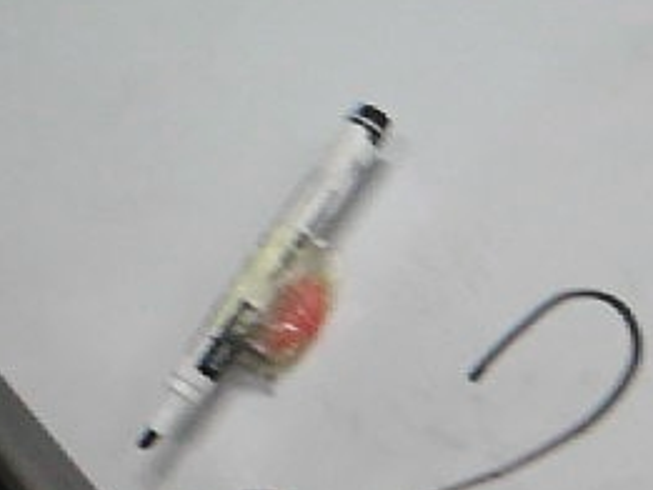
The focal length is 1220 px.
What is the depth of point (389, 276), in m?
0.40
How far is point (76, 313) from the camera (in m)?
0.49
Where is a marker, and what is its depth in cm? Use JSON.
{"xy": [331, 183], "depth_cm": 41.5}
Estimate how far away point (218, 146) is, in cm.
49.1
